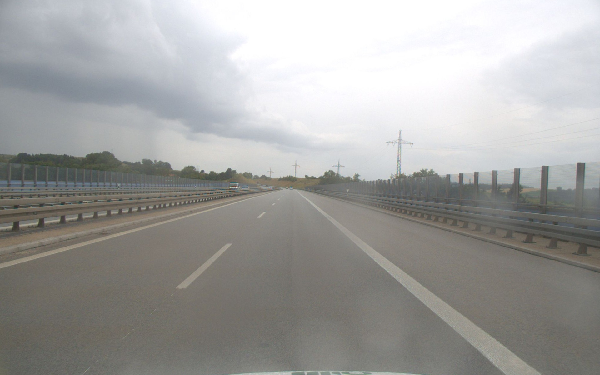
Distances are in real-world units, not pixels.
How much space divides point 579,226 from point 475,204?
1058 cm

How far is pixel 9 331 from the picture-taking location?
522 centimetres

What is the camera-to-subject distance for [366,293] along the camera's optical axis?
7.21 m

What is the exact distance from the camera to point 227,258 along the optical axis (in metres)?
10.6

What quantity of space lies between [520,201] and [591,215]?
576 centimetres

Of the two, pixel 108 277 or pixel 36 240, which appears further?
pixel 36 240

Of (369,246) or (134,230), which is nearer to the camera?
(369,246)

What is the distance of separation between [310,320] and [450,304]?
6.61 feet

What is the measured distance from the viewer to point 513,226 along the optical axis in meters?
15.0

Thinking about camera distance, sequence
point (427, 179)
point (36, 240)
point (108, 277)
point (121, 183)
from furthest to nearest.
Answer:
point (121, 183) → point (427, 179) → point (36, 240) → point (108, 277)

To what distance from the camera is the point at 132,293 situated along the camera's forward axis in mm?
7077

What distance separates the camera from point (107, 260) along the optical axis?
10.0 m

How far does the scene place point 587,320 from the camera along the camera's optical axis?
5.90 m

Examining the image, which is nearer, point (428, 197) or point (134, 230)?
point (134, 230)

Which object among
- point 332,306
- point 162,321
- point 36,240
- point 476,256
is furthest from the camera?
point 36,240

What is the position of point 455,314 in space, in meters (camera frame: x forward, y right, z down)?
(6.11, 1.82, 1.51)

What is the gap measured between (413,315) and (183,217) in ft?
63.3

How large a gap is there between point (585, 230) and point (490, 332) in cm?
731

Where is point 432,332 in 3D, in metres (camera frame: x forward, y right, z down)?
(5.30, 1.34, 1.49)

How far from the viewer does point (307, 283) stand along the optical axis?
795 cm

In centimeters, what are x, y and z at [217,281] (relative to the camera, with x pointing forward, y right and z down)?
(803, -140, 147)

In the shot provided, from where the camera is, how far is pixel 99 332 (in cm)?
517

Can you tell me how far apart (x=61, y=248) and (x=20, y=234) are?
176 centimetres
